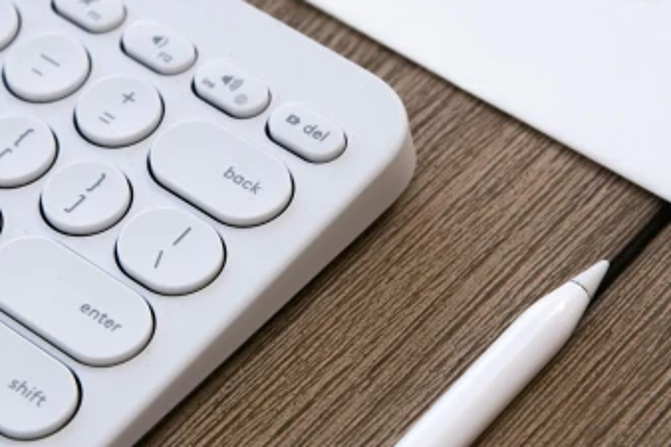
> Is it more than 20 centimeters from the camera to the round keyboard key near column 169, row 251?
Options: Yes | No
Yes
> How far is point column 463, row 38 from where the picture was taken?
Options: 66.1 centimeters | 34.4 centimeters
34.4 centimeters
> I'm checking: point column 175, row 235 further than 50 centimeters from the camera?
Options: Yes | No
No
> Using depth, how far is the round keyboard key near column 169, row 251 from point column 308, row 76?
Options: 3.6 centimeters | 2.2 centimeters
3.6 centimeters
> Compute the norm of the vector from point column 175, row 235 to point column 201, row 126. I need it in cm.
1.9 centimeters
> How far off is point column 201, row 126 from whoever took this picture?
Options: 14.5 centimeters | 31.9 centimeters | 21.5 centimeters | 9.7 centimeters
31.9 centimeters
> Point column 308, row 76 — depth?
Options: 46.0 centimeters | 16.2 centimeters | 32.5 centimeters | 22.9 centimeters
32.5 centimeters
